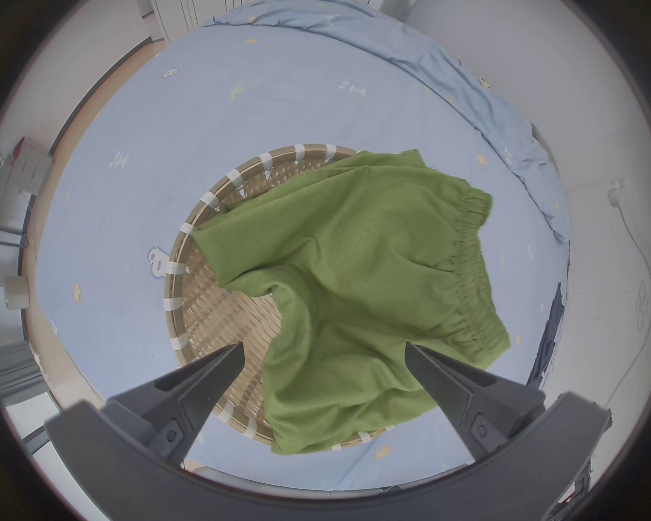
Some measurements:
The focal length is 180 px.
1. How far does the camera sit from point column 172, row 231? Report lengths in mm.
175 mm or so.
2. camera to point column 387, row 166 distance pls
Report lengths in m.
It's about 0.130 m away.
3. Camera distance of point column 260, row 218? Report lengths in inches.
4.5 in, roughly.
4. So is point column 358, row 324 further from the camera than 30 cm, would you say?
no
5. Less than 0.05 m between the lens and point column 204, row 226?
no
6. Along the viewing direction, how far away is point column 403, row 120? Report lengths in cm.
The camera is 25.0 cm from point column 403, row 120.
